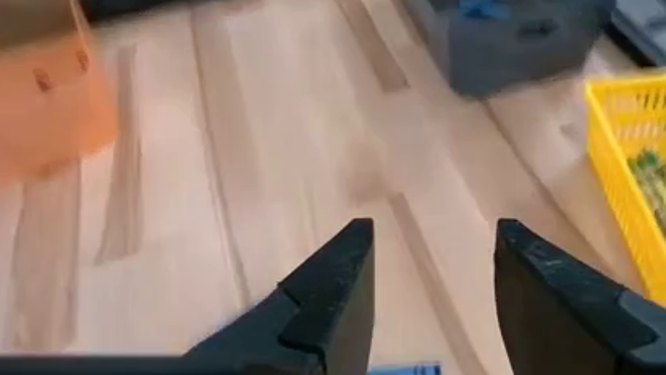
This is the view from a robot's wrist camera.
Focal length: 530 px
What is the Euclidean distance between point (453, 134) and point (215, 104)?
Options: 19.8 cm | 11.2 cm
19.8 cm
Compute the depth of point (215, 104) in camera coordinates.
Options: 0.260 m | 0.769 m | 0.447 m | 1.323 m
0.447 m
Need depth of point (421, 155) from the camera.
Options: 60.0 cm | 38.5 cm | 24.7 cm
38.5 cm
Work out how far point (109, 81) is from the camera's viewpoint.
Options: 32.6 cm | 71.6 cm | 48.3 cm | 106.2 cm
48.3 cm
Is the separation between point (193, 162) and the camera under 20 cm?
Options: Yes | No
No
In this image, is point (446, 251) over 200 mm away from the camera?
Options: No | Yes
Yes
